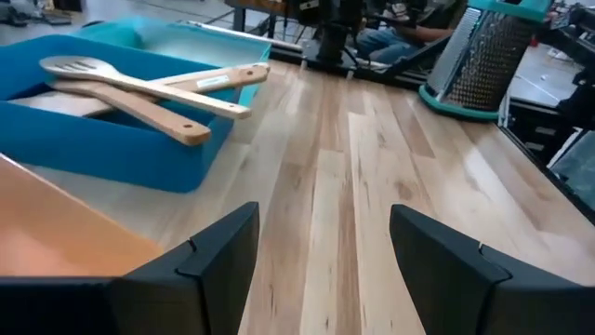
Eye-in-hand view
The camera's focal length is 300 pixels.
the wooden spatula at (187, 130) relative to the jaws, all three axes please
Report lengths in millimetres. Format: JSON Use signs: + is right and up and forward.
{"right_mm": -105, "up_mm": 0, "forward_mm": 153}
The distance from the gripper fingertips to the blue tray at (110, 148) is what (millimetres)? Format: JSON
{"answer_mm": 250}
